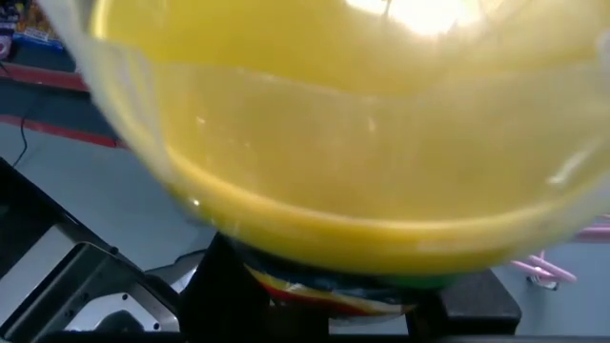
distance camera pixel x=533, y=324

~0.940 m.

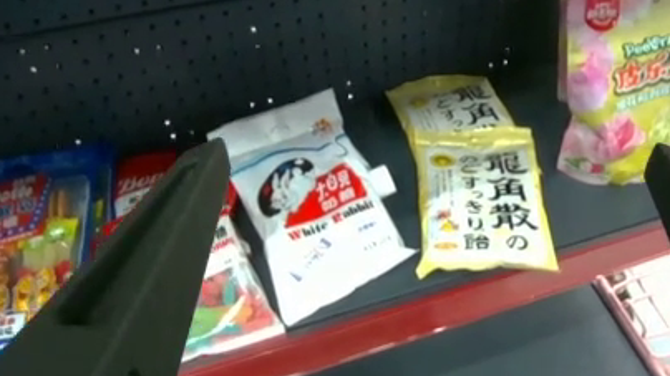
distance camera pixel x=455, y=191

~0.540 m.

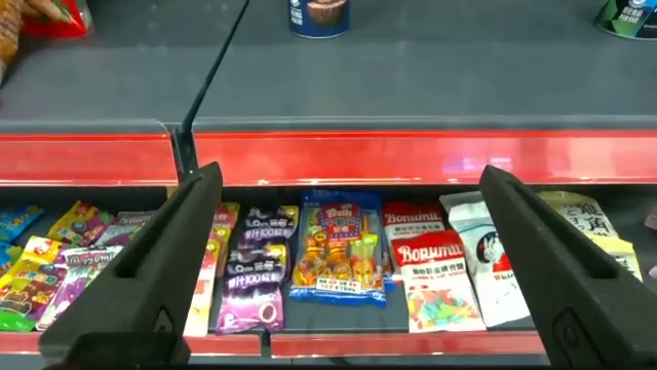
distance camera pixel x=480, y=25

~0.368 m.

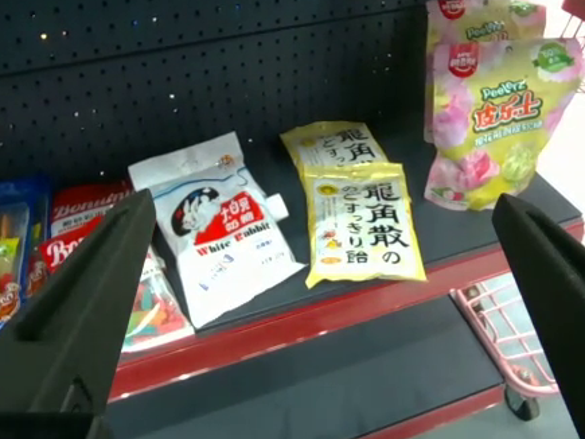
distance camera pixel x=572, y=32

~0.589 m.

